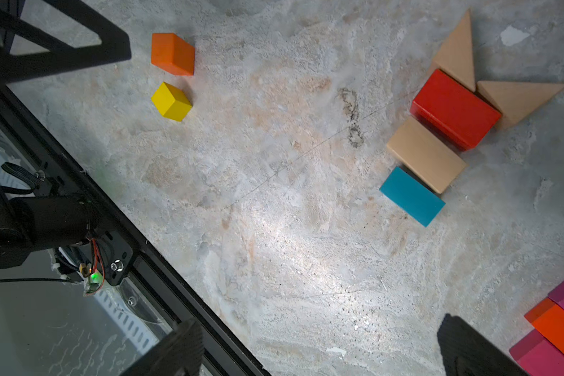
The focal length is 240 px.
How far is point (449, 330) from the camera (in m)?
0.091
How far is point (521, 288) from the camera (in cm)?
21.4
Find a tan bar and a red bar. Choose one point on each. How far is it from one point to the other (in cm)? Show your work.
Tan bar: at (424, 154), depth: about 19.9 cm
Red bar: at (454, 107), depth: about 19.4 cm
Offset across the image: about 4.0 cm
Depth offset = 19.9 - 19.4 = 0.5 cm
Straight-line distance = sqrt(offset across the image^2 + depth offset^2) = sqrt(4.0^2 + 0.5^2) = 4.0 cm
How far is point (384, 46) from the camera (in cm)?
22.9
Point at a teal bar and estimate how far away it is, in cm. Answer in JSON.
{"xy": [411, 195], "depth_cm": 20.9}
